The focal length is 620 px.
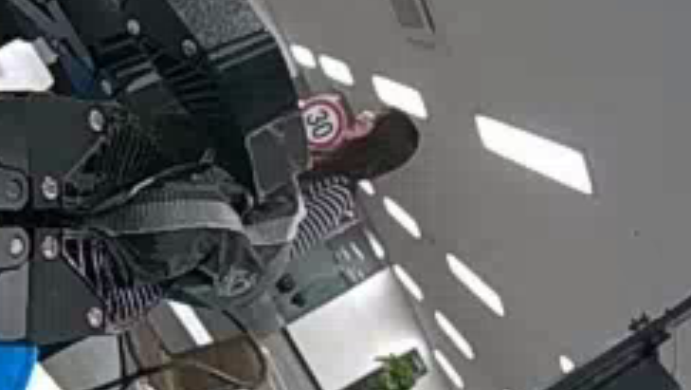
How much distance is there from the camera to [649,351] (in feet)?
6.065

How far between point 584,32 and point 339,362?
5.664 metres

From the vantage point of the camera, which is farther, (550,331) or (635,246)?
(550,331)

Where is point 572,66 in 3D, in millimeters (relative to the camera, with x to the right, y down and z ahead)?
(1183, -665, 3186)

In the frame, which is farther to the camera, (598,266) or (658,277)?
(598,266)

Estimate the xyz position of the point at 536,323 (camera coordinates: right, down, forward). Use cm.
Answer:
(178.8, 120.1, 569.7)

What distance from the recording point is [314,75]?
27.209 ft

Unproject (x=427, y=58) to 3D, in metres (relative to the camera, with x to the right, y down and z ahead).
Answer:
(0.684, -1.127, 5.116)

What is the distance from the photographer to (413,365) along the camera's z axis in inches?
297.74

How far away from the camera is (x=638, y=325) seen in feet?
6.089

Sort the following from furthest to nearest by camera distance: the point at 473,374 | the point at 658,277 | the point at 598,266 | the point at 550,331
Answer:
1. the point at 473,374
2. the point at 550,331
3. the point at 598,266
4. the point at 658,277

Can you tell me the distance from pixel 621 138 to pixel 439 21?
191.7 centimetres

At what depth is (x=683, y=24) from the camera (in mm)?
2337

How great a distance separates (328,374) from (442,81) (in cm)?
425.9

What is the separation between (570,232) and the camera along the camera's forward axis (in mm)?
4126

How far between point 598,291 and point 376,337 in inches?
155.81

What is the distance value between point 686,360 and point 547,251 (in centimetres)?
137.0

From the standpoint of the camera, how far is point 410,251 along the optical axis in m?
7.771

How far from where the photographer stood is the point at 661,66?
8.400ft

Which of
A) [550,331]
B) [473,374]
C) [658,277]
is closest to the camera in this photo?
[658,277]

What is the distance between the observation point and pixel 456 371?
773.9cm

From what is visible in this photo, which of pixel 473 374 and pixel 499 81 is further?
pixel 473 374

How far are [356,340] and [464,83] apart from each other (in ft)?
13.498
